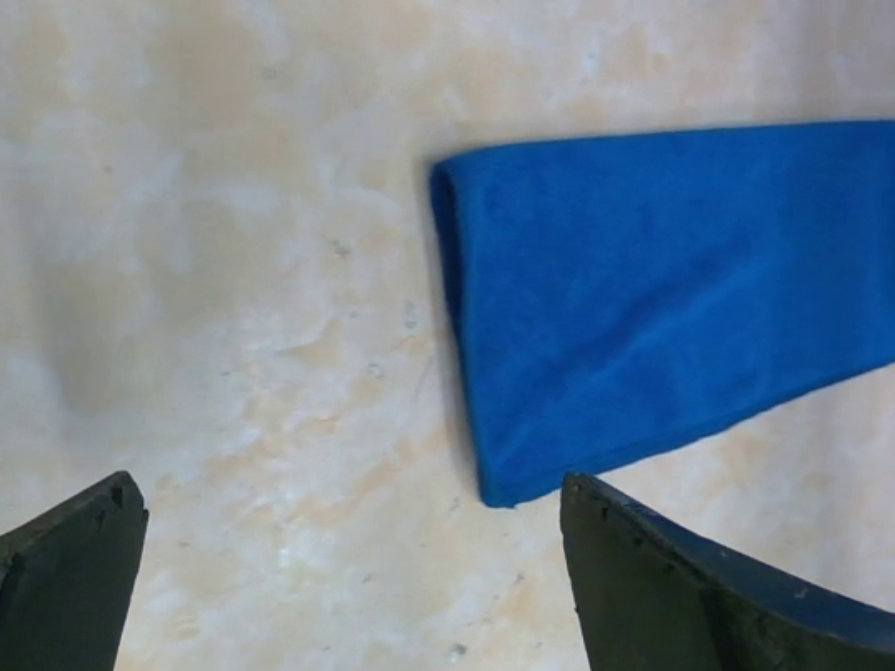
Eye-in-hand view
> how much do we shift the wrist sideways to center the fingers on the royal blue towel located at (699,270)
Close to 16.8cm to the right.
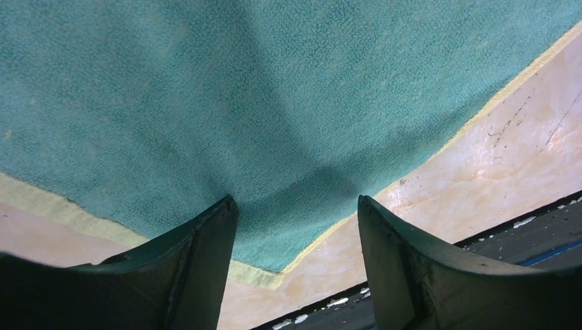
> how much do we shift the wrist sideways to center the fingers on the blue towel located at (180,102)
Close to 4.7cm to the left.
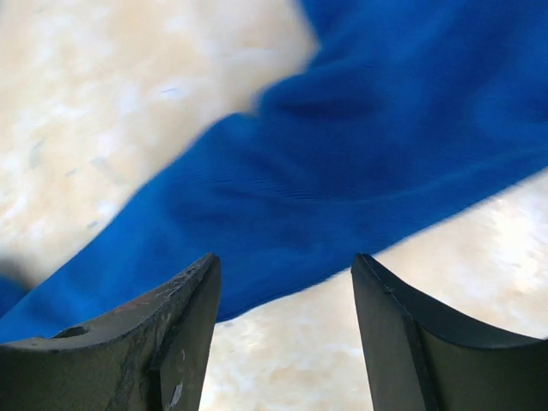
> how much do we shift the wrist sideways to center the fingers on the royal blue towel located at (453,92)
Close to 7.5cm to the right.
